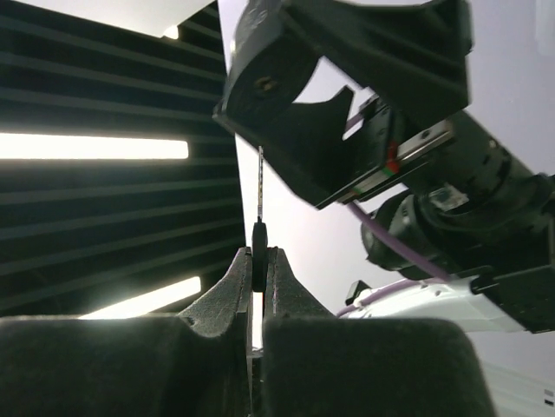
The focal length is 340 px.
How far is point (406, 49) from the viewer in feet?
0.467

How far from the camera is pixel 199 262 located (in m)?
2.462

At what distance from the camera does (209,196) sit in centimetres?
255.8

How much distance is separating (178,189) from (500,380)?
2215mm

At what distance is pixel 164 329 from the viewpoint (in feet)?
0.113

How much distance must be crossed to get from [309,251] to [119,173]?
1.619 meters

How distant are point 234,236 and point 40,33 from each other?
1.743m

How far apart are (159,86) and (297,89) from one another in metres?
2.376

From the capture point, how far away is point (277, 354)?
1.22 inches

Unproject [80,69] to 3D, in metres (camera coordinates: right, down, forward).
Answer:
(-1.109, -0.781, 1.863)

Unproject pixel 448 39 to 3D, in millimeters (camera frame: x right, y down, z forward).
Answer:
(82, -83, 164)

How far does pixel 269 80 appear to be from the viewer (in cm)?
14.5

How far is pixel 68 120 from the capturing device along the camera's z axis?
1.829 m

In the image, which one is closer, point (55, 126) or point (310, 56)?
point (310, 56)

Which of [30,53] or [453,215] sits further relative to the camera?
[30,53]

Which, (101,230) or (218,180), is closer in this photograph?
(101,230)

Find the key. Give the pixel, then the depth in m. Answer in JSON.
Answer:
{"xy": [258, 248], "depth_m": 0.130}

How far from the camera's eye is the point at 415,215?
245 millimetres
